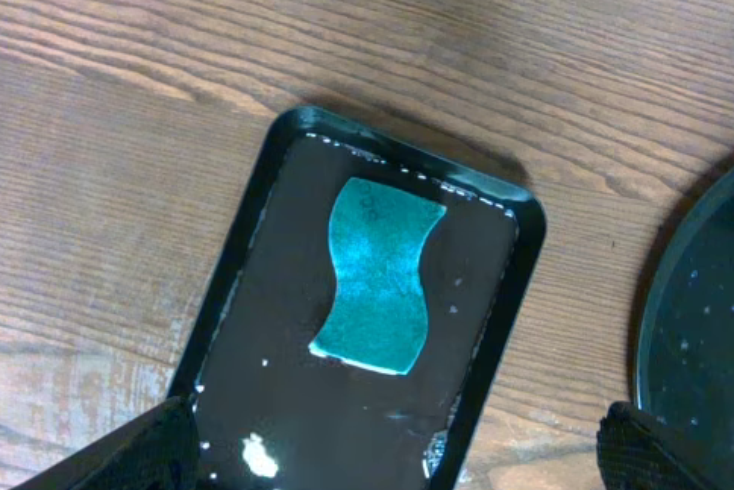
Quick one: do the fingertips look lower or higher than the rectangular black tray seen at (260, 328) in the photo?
lower

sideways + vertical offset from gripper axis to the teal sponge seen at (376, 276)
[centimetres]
left: 1.4 cm, down: 8.0 cm

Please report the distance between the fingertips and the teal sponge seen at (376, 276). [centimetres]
approximately 22.1 cm

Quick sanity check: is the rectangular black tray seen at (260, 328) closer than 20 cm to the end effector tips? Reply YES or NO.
NO

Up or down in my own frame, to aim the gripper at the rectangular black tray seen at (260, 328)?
down

